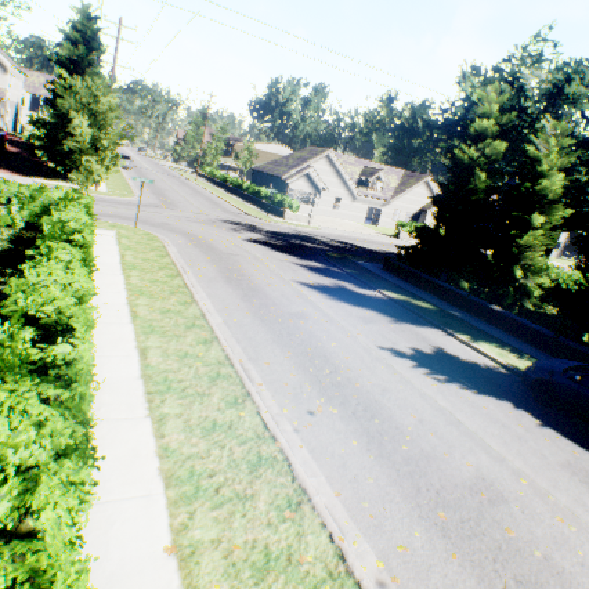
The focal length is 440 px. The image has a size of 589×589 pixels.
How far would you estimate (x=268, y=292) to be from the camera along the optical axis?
16520 mm

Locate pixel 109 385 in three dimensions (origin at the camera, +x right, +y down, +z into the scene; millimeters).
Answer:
(-3302, 1585, 8456)

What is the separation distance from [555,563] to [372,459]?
2.94 metres

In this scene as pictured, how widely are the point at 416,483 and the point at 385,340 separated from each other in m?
6.69

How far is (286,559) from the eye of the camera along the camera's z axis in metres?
5.65

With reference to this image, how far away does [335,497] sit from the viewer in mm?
6987

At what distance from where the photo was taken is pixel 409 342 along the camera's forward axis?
14.4 m

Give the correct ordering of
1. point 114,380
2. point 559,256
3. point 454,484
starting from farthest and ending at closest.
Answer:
point 559,256 → point 114,380 → point 454,484

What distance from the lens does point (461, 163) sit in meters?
21.6

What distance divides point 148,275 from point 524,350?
1351cm

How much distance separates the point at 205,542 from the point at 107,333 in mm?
6042

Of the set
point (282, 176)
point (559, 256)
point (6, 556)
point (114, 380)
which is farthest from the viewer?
point (559, 256)

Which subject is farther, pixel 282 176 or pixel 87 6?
pixel 282 176

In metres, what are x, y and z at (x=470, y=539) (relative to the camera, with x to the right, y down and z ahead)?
(2.57, 3.51, 6.67)

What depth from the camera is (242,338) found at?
12.0 metres

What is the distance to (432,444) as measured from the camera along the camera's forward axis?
29.1 feet

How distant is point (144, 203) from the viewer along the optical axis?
30.7 metres

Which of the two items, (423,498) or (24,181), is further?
(24,181)

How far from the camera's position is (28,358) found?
17.7ft

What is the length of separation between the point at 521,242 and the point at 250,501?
16485mm

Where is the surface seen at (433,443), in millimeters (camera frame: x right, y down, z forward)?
(2765, 2885, 8919)

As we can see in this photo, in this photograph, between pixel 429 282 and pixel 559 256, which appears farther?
pixel 559 256

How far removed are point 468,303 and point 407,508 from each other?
14436 mm
